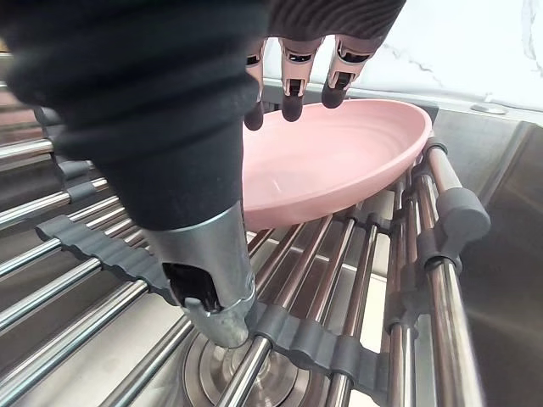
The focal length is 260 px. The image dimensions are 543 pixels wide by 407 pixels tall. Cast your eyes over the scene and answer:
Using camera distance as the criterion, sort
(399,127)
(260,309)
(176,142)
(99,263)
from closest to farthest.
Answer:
(176,142)
(260,309)
(99,263)
(399,127)

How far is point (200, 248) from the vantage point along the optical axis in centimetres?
6.0

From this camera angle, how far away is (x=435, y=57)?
331 mm

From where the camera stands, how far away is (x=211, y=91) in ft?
0.149

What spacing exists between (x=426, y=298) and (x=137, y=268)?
137 millimetres

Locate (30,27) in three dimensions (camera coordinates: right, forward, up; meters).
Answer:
(-0.033, 0.035, 0.027)

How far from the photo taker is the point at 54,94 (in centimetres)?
4.1

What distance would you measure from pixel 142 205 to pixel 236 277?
3.2cm

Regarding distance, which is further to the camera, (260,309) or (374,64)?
(374,64)

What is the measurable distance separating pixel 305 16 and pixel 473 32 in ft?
1.226

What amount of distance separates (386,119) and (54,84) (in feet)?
0.768

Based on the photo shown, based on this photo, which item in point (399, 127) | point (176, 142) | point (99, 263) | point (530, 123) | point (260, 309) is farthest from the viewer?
point (530, 123)

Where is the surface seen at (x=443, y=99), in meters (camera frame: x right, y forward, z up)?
(0.238, 0.341, 0.152)

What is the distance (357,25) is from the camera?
0.078m

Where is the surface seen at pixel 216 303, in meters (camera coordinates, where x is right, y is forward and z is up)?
(-0.013, 0.070, -0.025)

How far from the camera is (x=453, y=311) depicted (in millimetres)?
61

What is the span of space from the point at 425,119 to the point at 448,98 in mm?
230

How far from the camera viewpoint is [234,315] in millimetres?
76

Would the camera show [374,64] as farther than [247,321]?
Yes

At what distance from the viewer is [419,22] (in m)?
0.328

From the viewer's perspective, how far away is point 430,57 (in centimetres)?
33.3

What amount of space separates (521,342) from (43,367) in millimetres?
265

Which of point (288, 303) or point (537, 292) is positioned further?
point (537, 292)
